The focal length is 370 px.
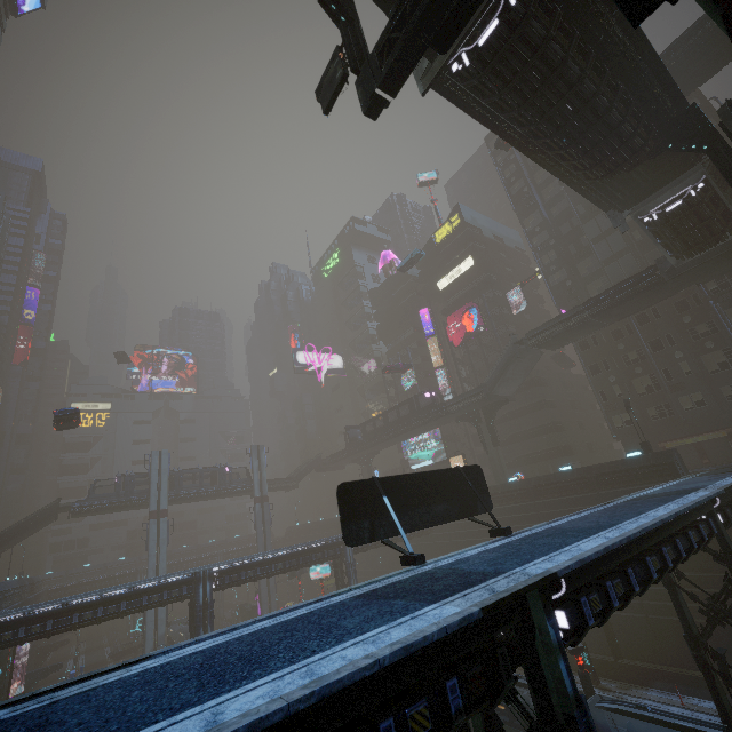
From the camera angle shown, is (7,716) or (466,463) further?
(466,463)

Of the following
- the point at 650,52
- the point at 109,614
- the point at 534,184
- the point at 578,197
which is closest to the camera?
the point at 650,52

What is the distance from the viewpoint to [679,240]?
952 inches

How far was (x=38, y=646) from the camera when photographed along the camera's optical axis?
5144 cm

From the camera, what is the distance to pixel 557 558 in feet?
27.7

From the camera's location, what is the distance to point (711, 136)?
16828 millimetres

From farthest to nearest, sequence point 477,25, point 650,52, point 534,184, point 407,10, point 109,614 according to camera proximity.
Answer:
point 534,184
point 109,614
point 650,52
point 477,25
point 407,10

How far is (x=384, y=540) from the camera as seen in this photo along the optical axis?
41.2 feet

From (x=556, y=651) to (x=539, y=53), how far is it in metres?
18.2

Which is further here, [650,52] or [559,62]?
[650,52]

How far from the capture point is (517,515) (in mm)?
36094

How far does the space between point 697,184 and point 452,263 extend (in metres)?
37.9

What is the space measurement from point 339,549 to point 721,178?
41.3 m

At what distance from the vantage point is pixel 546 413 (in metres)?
45.3

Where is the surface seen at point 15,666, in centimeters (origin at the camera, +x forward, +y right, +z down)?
(3356, -3215, 2753)

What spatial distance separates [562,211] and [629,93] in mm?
32836

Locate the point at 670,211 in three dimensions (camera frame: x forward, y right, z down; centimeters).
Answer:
(2312, 1926, -979)

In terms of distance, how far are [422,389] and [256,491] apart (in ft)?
105

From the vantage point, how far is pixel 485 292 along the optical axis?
5547cm

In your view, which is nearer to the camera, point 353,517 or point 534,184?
point 353,517

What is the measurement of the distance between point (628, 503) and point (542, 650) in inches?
489

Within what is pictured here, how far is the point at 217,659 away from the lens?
19.8ft

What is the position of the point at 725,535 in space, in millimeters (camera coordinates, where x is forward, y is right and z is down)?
(15031, 14773, 6975)
